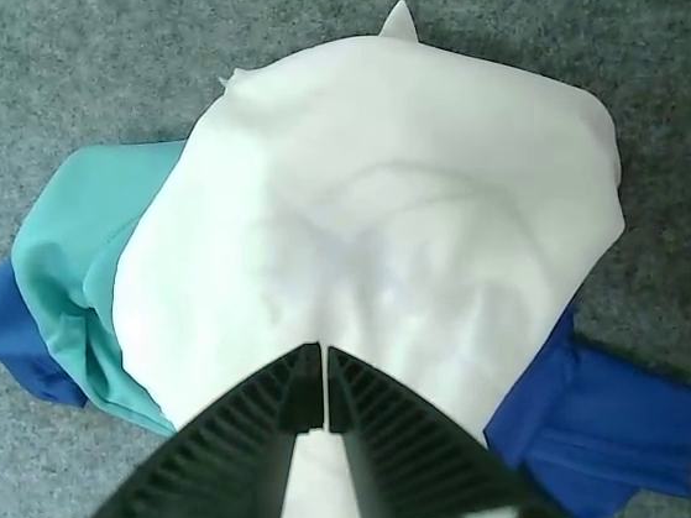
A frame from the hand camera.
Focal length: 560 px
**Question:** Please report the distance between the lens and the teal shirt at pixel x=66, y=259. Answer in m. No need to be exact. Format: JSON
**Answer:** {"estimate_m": 0.23}

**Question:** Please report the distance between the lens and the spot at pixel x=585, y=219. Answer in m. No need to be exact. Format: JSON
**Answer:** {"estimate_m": 0.21}

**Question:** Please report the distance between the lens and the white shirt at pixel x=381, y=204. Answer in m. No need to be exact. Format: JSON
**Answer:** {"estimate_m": 0.20}

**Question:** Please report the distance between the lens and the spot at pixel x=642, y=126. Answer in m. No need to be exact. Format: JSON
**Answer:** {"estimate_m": 0.25}

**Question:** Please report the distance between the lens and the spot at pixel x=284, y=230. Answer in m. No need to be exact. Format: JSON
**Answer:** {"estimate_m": 0.20}

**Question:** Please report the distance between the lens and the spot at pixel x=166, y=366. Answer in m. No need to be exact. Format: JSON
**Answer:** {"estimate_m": 0.22}

